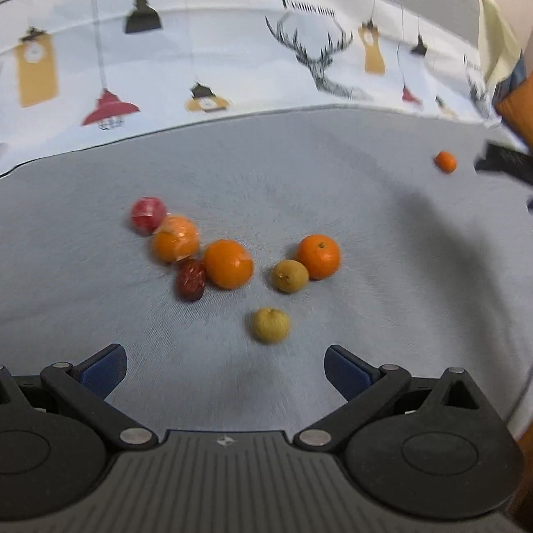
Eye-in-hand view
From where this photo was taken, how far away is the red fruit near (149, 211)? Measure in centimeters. The camera sees the red fruit near (149, 211) at a depth of 24.5 cm.
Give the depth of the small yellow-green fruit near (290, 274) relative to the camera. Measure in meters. In this image, the depth of the small yellow-green fruit near (290, 274) is roughly 0.224 m.
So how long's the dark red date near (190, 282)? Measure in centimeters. Measured end to end, the dark red date near (190, 282) is approximately 3.1 cm.
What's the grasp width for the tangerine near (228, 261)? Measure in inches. Edge to edge, the tangerine near (228, 261) spans 1.3 in.
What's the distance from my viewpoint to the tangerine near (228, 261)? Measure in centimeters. In camera coordinates, the tangerine near (228, 261) has a depth of 21.9 cm.
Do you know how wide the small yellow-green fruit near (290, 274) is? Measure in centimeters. The small yellow-green fruit near (290, 274) has a width of 2.8 cm.
